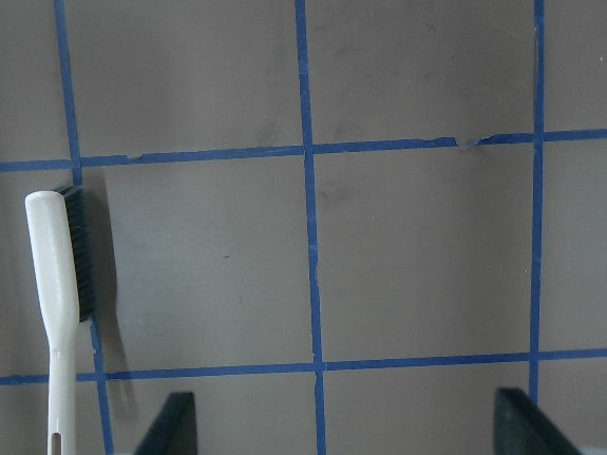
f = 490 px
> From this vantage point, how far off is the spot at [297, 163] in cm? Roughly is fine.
Roughly 51 centimeters
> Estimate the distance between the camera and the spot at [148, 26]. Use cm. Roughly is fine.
Roughly 49 centimeters
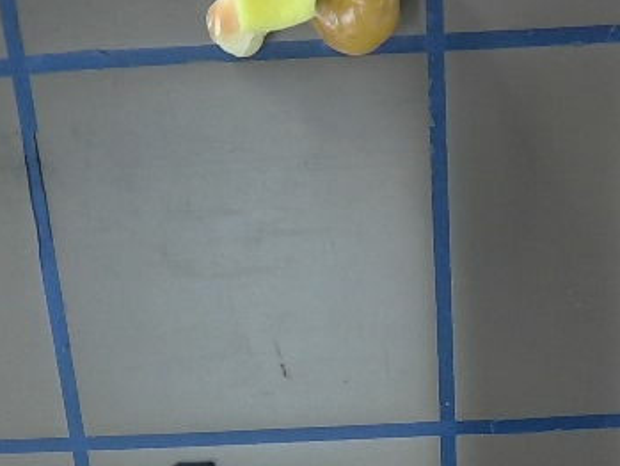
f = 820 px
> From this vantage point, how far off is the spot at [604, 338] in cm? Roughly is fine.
Roughly 48 centimeters
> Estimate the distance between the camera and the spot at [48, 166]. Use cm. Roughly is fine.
Roughly 51 centimeters
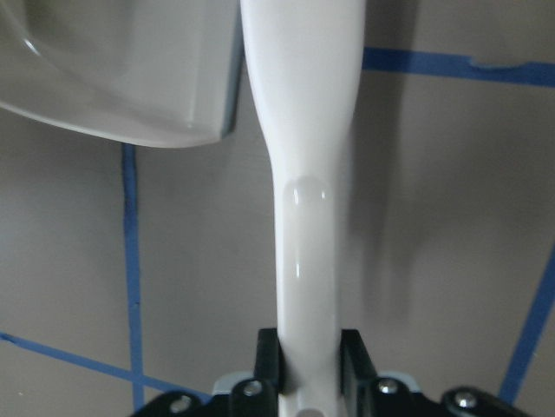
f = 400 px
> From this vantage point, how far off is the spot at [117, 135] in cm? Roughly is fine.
Roughly 22 centimeters
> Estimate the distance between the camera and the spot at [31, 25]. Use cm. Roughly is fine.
Roughly 23 centimeters
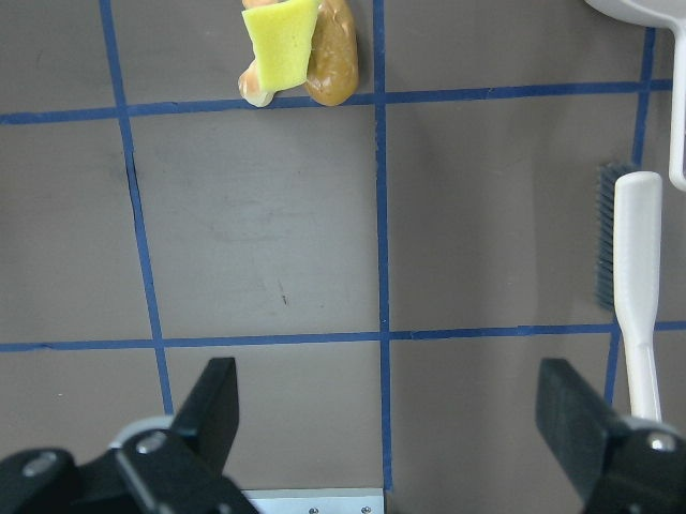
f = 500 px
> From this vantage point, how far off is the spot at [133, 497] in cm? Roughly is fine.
Roughly 9 centimeters
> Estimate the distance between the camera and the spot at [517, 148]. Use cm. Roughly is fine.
Roughly 46 centimeters
